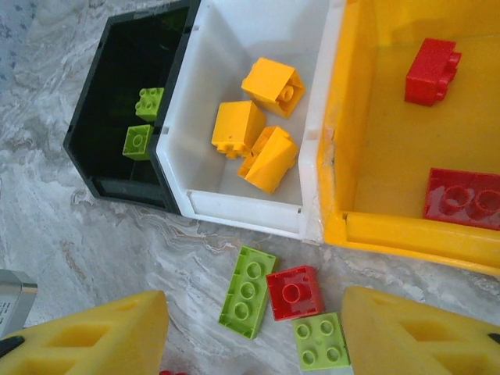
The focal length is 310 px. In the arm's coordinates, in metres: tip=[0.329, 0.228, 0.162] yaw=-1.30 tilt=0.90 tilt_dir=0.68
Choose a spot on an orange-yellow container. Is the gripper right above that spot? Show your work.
Orange-yellow container: pixel (384, 140)
Where the gripper would land: (345, 300)
Error right in the picture: about 0.044 m
Error up in the picture: about 0.112 m
Picture right, in the arm's axes = (cos(yaw), sin(yaw)) = (cos(-1.30), sin(-1.30)) = (0.267, -0.964)
Picture up, in the arm's axes = (-sin(yaw), cos(yaw)) = (0.964, 0.267)
Move = error right * picture right + error up * picture up = 0.044 * (0.267, -0.964) + 0.112 * (0.964, 0.267) = (0.120, -0.013) m
Goal = tip + move = (0.329, 0.228) + (0.120, -0.013) = (0.449, 0.215) m
Distance to move = sqrt(0.120^2 + (-0.013)^2) = 0.121 m
Lined up (within 0.02 m)? 0.121 >= 0.02, so no
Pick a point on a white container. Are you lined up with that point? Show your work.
White container: pixel (294, 33)
Where the gripper would land: (345, 300)
Error right in the picture: about -0.009 m
Error up in the picture: about 0.213 m
Picture right, in the arm's axes = (cos(yaw), sin(yaw)) = (cos(-1.30), sin(-1.30)) = (0.267, -0.964)
Picture up, in the arm's axes = (-sin(yaw), cos(yaw)) = (0.964, 0.267)
Move = error right * picture right + error up * picture up = -0.009 * (0.267, -0.964) + 0.213 * (0.964, 0.267) = (0.203, 0.066) m
Goal = tip + move = (0.329, 0.228) + (0.203, 0.066) = (0.532, 0.294) m
Distance to move = sqrt(0.203^2 + 0.066^2) = 0.213 m
Lined up (within 0.02 m)? 0.213 >= 0.02, so no
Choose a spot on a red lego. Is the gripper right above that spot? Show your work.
Red lego: pixel (433, 69)
Where the gripper would land: (345, 300)
Error right in the picture: about 0.080 m
Error up in the picture: about 0.139 m
Picture right, in the arm's axes = (cos(yaw), sin(yaw)) = (cos(-1.30), sin(-1.30)) = (0.267, -0.964)
Picture up, in the arm's axes = (-sin(yaw), cos(yaw)) = (0.964, 0.267)
Move = error right * picture right + error up * picture up = 0.080 * (0.267, -0.964) + 0.139 * (0.964, 0.267) = (0.155, -0.040) m
Goal = tip + move = (0.329, 0.228) + (0.155, -0.040) = (0.484, 0.188) m
Distance to move = sqrt(0.155^2 + (-0.040)^2) = 0.160 m
Lined up (within 0.02 m)? 0.160 >= 0.02, so no
